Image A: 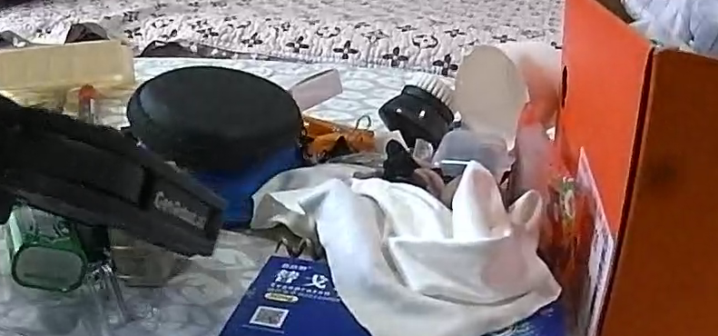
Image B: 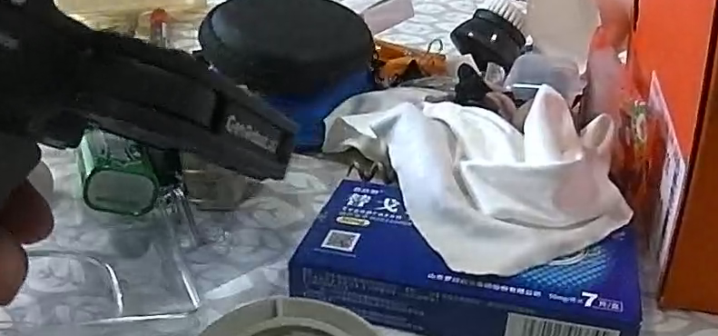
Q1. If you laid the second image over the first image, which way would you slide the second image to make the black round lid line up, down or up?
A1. down

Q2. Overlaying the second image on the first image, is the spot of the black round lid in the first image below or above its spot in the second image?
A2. below

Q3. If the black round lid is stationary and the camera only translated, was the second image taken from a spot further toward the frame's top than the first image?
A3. no

